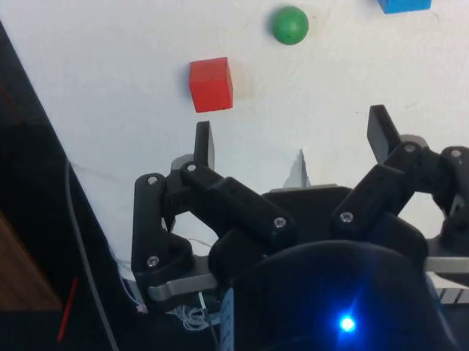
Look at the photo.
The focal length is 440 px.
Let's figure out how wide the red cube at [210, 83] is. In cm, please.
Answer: Approximately 5.4 cm
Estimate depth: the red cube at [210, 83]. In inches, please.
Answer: Approximately 22.0 in
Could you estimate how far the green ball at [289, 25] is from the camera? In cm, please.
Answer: Approximately 51.6 cm
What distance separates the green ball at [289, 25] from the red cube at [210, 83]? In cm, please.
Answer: Approximately 11.7 cm
